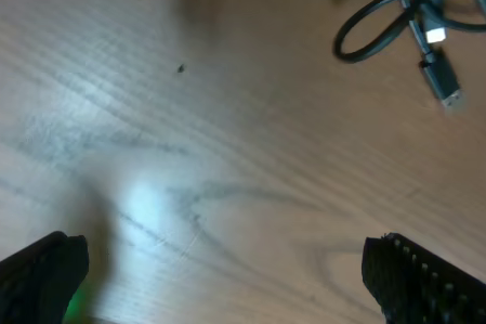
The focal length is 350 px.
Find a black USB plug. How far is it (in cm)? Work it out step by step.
Location: (436, 69)
Edge pixels: (431, 87), (455, 74)
Span in the image = √((455 - 431)² + (87 - 74)²) = 27 px
Actual span ≈ 1.6 cm
Depth = focal length · actual span / span in the image = 350 · 1.6 / 27 = 20.7 cm
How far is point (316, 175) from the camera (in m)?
0.24
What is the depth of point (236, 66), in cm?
20.1
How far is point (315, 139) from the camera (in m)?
0.23
